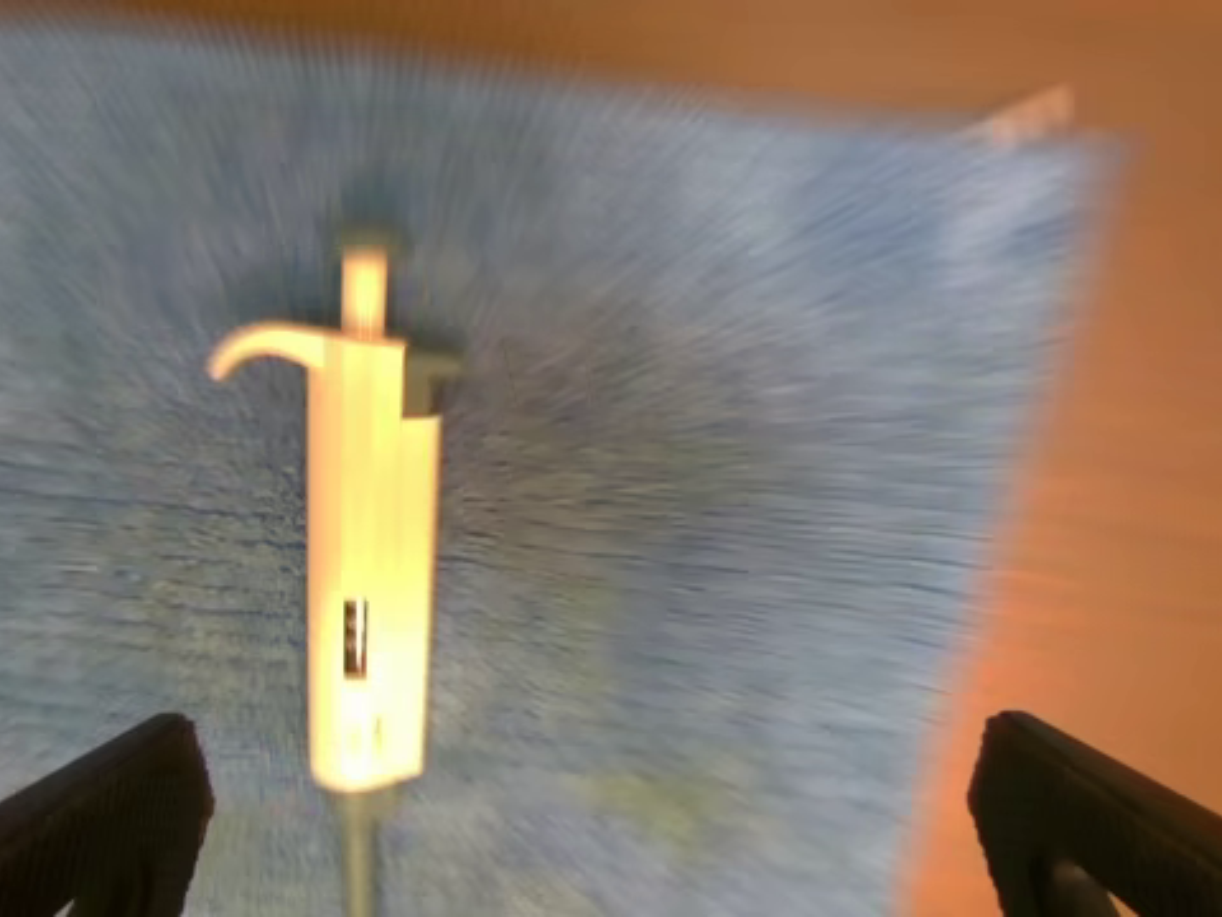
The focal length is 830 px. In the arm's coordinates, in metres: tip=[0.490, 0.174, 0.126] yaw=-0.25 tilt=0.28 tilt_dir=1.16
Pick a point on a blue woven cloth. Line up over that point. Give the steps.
Blue woven cloth: pixel (742, 294)
Where the gripper would land: (579, 497)
Offset right in the picture ≈ 0.043 m
Offset up in the picture ≈ 0.055 m
Picture right, in the arm's axes = (cos(yaw), sin(yaw)) = (cos(-0.25), sin(-0.25)) = (0.969, -0.247)
Picture up, in the arm's axes = (-sin(yaw), cos(yaw)) = (0.247, 0.969)
Move = offset right × picture right + offset up × picture up = 0.043 × (0.969, -0.247) + 0.055 × (0.247, 0.969) = (0.055, 0.043) m
New position = tip + move = (0.490, 0.174) + (0.055, 0.043) = (0.545, 0.217) m
Length of the move = √(0.055² + 0.043²) = 0.070 m
Lined up already (within 0.02 m)? 0.070 ≥ 0.02, so no
